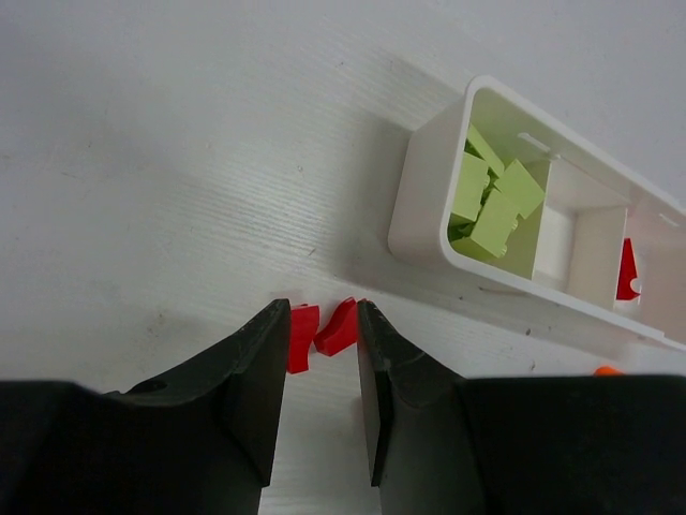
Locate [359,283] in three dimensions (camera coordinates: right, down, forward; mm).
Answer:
(8, 12, 241)

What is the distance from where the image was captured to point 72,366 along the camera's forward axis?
0.17 metres

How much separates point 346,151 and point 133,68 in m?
0.11

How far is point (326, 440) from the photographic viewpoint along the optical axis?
0.23 m

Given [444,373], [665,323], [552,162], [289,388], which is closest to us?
[444,373]

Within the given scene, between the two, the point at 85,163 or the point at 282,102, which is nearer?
the point at 85,163

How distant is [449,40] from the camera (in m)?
0.28

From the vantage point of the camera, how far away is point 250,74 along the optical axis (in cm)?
21.3

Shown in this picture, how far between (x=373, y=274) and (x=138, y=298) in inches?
4.88

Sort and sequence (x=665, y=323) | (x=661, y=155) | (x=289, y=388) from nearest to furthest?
(x=289, y=388)
(x=665, y=323)
(x=661, y=155)

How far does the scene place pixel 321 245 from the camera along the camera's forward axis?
9.04 inches

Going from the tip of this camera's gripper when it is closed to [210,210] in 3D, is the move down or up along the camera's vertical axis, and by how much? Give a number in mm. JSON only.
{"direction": "up", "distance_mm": 42}

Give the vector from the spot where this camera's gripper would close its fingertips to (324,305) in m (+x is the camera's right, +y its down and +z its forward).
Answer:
(-0.006, 0.007, 0.081)

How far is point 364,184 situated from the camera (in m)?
0.24

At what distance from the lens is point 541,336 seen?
0.31 meters

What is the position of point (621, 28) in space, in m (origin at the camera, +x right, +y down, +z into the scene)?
(0.247, -0.210, 0.371)

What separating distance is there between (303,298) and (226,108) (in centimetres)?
10.4

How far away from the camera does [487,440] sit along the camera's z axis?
0.117 ft

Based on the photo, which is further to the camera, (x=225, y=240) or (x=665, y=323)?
(x=665, y=323)

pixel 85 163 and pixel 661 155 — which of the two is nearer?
pixel 85 163

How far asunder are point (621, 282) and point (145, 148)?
0.35 metres

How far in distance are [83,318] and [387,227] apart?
161mm

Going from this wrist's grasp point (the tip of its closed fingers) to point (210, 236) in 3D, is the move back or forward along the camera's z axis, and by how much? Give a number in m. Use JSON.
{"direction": "forward", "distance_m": 0.053}

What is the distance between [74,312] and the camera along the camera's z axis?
0.18m

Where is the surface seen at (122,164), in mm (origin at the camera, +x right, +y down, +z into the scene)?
(-99, -44, 186)

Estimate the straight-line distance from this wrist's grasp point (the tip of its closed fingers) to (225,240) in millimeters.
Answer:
82

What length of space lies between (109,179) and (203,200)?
0.04 metres
